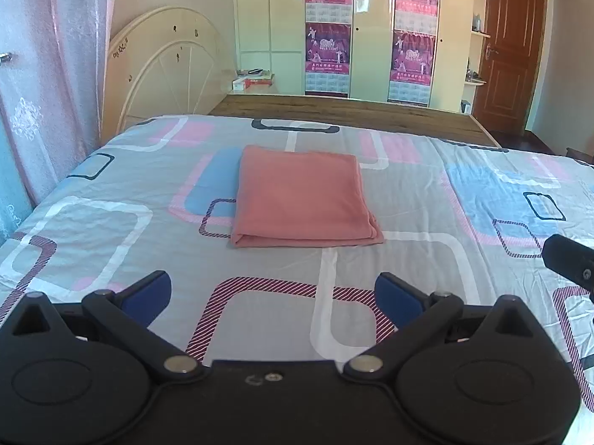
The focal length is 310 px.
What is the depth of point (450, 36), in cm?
219.0
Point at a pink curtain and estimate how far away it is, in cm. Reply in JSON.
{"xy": [45, 41], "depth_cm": 49.4}
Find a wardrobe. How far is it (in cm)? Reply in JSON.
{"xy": [370, 20], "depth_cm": 227.1}
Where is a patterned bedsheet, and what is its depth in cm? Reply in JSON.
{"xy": [71, 234], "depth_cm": 50.4}
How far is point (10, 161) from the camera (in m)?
0.49
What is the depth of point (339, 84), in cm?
264.9
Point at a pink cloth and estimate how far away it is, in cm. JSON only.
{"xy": [303, 199], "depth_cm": 55.6}
